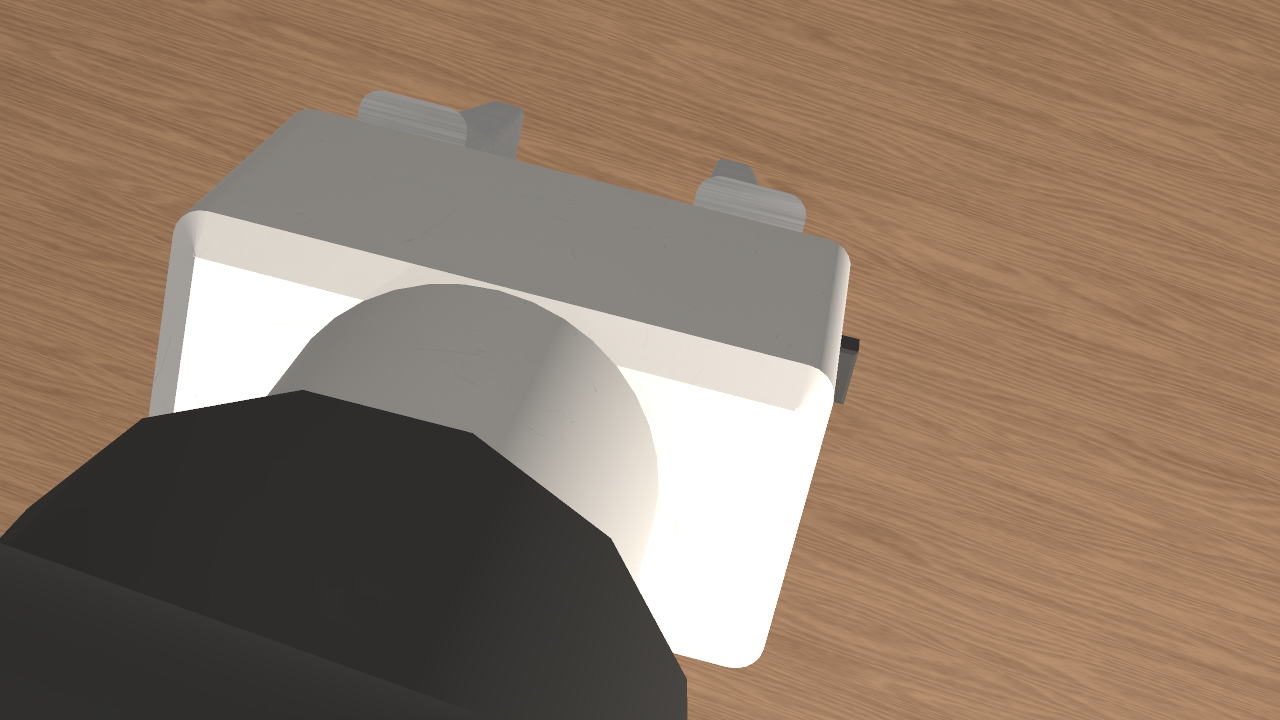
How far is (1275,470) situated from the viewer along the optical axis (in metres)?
1.323

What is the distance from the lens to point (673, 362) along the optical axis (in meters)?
0.245

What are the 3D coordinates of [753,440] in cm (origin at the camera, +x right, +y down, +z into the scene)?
(1.4, 1.0, 24.6)

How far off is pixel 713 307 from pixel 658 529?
1.12 inches

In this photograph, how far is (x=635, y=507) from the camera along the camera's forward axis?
0.229 m

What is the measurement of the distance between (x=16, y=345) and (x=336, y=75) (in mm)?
271

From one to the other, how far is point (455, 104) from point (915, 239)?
31.3cm

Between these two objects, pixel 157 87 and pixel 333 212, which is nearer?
pixel 333 212

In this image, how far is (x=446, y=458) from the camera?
0.176 meters

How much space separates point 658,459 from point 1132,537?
3.677 ft

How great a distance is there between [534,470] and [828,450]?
112.6cm

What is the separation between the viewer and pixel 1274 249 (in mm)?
1335

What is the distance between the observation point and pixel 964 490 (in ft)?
4.338

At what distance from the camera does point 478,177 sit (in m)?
0.281

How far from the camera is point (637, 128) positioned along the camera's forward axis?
4.403 feet

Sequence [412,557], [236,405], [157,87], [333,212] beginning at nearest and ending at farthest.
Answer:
1. [412,557]
2. [236,405]
3. [333,212]
4. [157,87]

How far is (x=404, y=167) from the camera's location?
0.278 m

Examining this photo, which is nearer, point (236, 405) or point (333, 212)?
point (236, 405)

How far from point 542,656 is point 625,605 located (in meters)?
0.020

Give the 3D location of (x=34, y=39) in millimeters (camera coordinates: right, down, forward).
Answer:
(-397, -210, 1348)

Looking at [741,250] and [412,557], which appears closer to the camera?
[412,557]

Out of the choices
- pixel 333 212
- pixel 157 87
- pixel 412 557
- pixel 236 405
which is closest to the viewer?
pixel 412 557

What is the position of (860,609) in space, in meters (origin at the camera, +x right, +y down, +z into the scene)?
(0.141, 0.160, 1.316)
